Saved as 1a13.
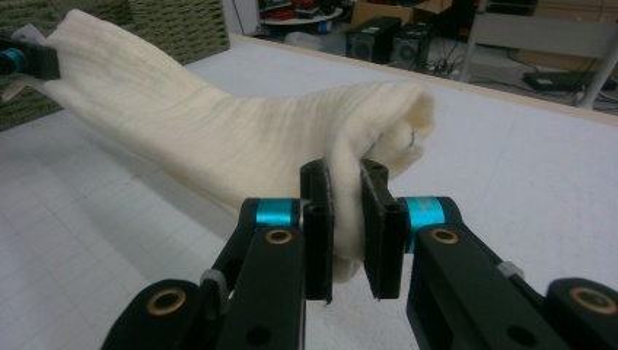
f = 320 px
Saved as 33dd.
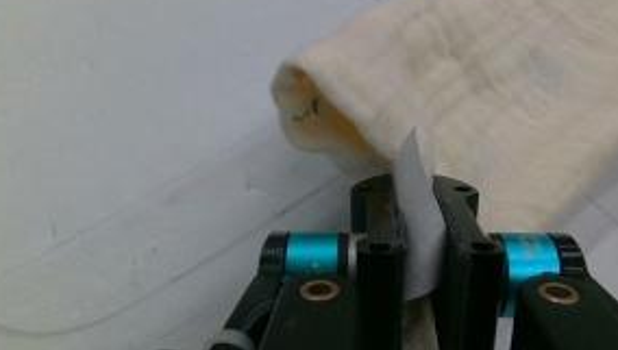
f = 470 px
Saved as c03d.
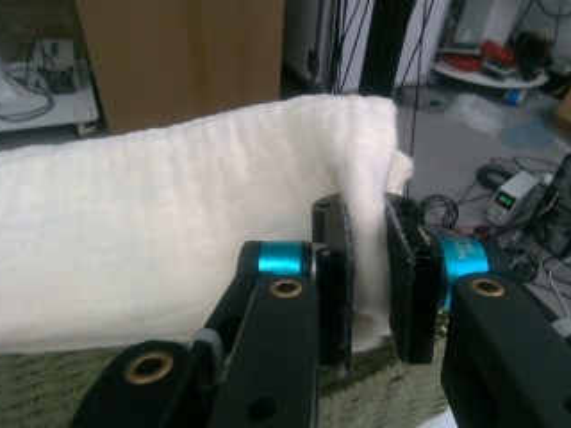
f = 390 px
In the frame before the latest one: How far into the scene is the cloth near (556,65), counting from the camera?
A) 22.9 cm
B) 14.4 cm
B
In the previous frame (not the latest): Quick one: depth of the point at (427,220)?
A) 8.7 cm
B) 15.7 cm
A
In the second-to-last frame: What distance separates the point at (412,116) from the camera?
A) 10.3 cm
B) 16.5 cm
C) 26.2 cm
A
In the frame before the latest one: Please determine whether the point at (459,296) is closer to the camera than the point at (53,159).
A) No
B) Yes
B
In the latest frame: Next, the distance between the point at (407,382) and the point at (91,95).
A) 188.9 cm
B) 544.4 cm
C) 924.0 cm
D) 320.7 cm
A
